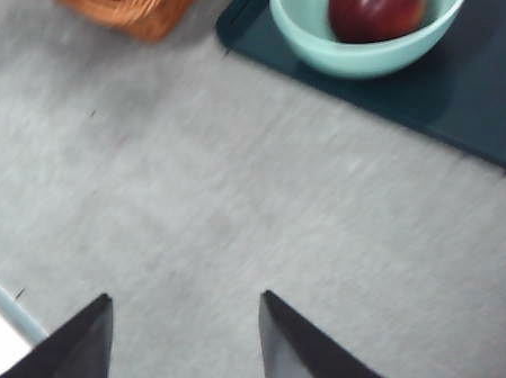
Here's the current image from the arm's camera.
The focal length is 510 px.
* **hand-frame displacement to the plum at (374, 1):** Right 0.119 m / up 0.065 m / forward 0.236 m.
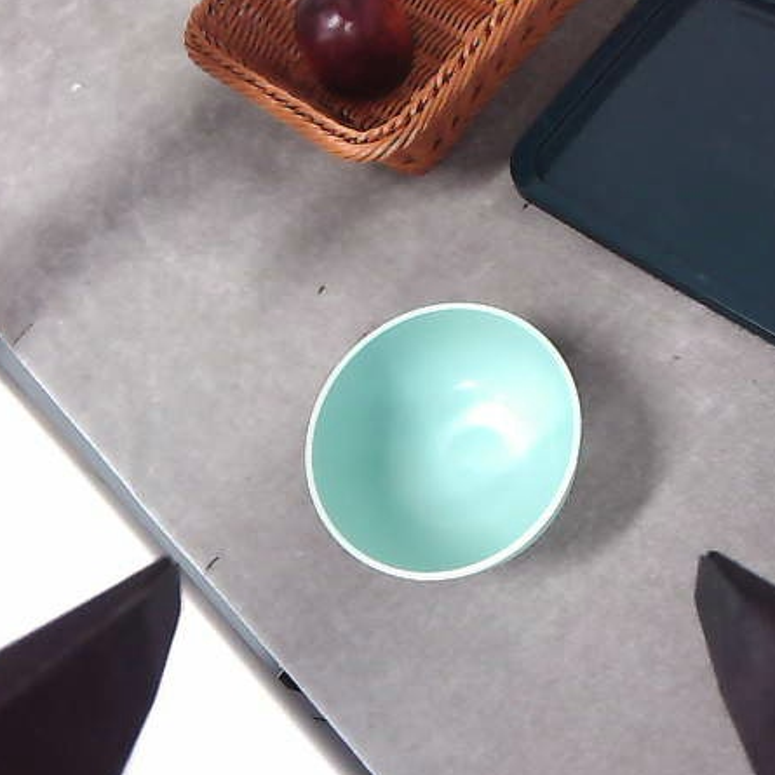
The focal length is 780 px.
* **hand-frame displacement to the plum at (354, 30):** Left 0.047 m / up 0.100 m / forward 0.374 m.
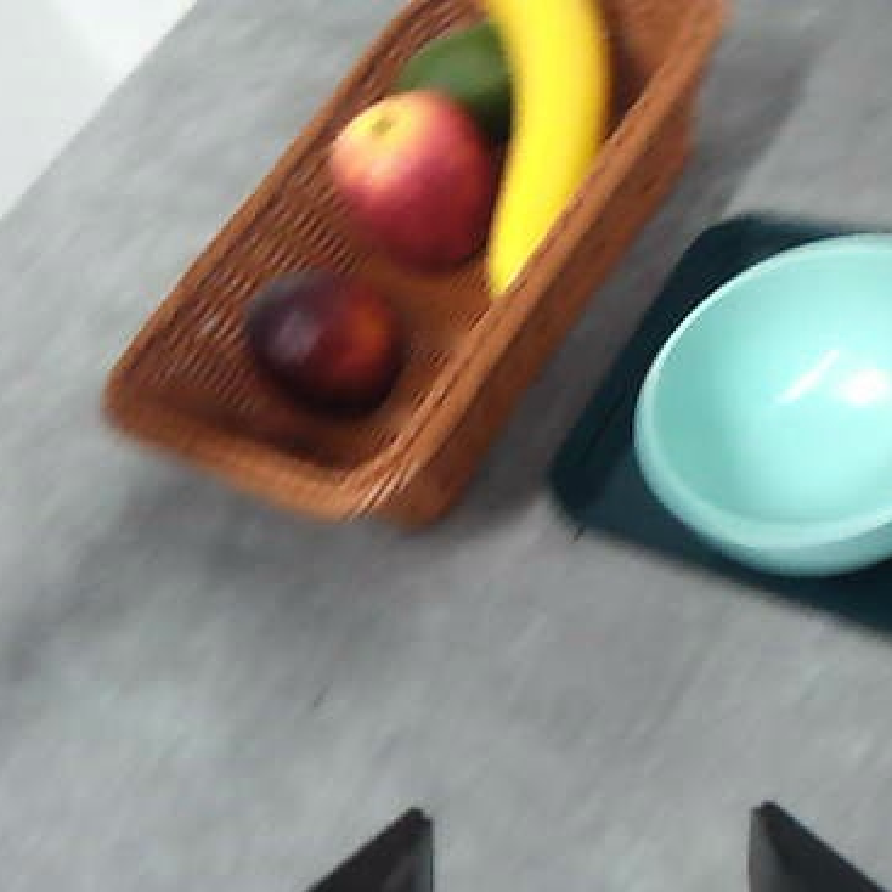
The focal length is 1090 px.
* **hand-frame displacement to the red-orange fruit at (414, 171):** Left 0.076 m / up 0.065 m / forward 0.415 m.
